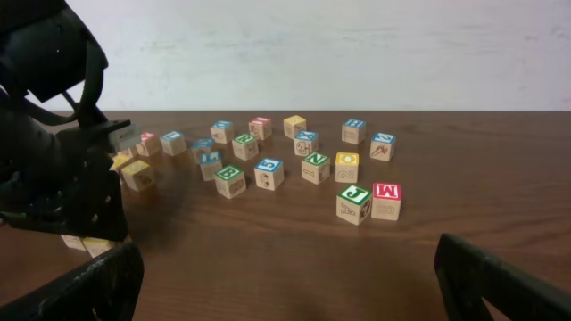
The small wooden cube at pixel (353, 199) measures 4cm across.
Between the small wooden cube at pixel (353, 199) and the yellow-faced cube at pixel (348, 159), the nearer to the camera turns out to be the small wooden cube.
